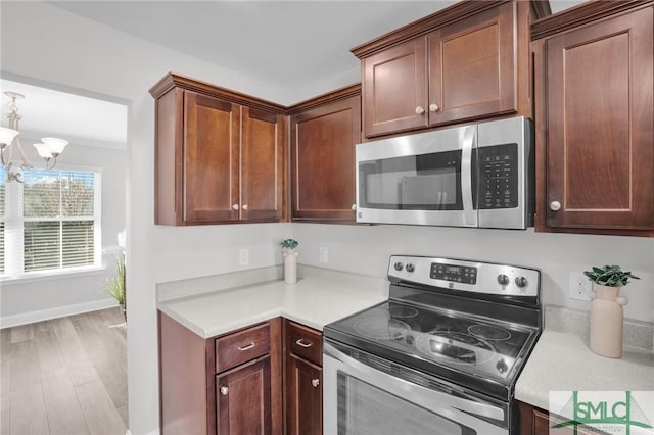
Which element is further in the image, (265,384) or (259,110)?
(259,110)

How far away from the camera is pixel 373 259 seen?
7.32 ft

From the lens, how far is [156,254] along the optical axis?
6.74 feet

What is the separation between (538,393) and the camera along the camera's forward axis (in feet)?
3.37

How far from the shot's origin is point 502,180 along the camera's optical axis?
130 centimetres

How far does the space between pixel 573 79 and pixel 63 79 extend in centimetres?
235

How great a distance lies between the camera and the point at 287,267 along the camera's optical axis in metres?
2.48

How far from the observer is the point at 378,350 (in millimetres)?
1372

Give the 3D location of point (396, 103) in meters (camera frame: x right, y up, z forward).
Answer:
(0.35, 0.57, 1.64)

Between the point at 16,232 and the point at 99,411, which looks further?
the point at 16,232

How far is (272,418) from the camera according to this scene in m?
1.78

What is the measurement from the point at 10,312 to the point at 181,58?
4.38 m

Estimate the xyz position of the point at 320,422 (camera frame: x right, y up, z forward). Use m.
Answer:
(-0.03, -1.00, 1.62)

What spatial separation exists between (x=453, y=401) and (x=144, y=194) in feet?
6.37

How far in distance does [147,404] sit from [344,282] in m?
1.46

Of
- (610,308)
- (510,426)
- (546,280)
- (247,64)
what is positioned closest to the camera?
(510,426)

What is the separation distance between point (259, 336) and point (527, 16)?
1876 mm

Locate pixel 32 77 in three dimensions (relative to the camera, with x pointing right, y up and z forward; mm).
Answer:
(-1463, 697, 1642)

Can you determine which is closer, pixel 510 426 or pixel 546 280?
pixel 510 426

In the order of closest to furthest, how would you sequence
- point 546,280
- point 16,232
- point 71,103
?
point 546,280 → point 71,103 → point 16,232

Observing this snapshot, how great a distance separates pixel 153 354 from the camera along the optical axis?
2.06m

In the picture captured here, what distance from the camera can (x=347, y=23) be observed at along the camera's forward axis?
1852 mm

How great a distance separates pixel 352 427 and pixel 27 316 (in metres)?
4.99
